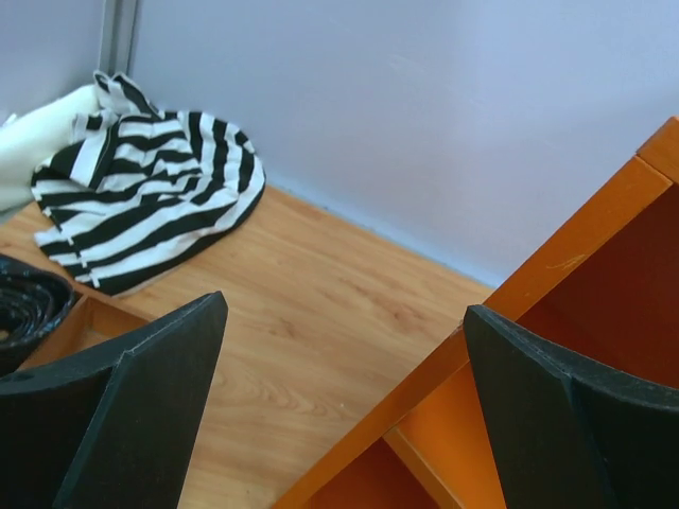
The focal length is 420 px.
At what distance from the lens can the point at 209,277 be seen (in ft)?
1.469

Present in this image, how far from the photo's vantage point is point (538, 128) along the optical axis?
567 mm

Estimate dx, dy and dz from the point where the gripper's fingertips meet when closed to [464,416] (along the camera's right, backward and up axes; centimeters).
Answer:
(6.6, -7.9, -6.9)

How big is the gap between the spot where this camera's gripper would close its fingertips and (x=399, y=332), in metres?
0.387

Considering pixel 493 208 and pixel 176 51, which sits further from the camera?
pixel 493 208

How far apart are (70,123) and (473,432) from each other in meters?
0.488

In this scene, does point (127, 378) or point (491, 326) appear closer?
point (127, 378)

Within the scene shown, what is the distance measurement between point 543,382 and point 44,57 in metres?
0.552

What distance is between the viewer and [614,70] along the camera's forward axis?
20.25 inches

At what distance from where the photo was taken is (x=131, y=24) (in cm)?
52.1

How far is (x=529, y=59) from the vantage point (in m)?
0.516

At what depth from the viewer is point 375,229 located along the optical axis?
67.2cm

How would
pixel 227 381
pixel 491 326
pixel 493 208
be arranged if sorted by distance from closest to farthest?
pixel 491 326 → pixel 227 381 → pixel 493 208

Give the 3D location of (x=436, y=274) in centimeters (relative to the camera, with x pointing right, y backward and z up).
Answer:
(14.3, -65.7, -2.5)

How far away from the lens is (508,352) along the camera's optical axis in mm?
109

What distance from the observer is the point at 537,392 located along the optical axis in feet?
0.302

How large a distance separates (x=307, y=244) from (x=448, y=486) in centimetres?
40.7

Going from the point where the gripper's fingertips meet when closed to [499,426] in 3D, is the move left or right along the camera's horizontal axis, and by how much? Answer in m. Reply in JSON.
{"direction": "right", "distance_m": 0.044}

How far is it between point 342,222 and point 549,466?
56.2 centimetres

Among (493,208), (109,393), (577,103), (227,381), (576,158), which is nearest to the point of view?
(109,393)

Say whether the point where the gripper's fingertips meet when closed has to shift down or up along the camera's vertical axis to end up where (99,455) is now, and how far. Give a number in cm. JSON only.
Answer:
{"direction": "down", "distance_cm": 1.9}

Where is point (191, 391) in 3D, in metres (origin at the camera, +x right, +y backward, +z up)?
(-0.045, -0.121, -0.039)

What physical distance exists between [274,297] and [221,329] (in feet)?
1.062

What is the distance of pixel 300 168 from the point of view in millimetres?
635

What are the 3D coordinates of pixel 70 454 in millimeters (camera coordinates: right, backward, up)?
(-47, -69, -33)

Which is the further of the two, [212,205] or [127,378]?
[212,205]

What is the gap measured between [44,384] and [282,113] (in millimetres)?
568
